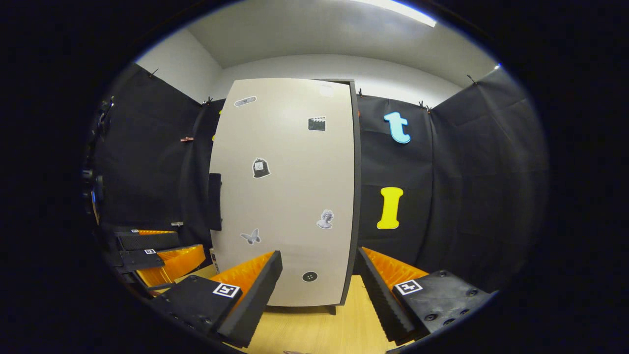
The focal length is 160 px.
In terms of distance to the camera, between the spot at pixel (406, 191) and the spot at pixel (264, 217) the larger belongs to the spot at pixel (406, 191).
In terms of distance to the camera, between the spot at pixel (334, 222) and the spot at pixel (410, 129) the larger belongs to the spot at pixel (410, 129).
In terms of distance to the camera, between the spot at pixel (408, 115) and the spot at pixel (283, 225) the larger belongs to the spot at pixel (408, 115).
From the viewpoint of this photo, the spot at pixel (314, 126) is 347 mm away.
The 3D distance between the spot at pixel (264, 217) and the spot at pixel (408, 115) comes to 1113 mm.
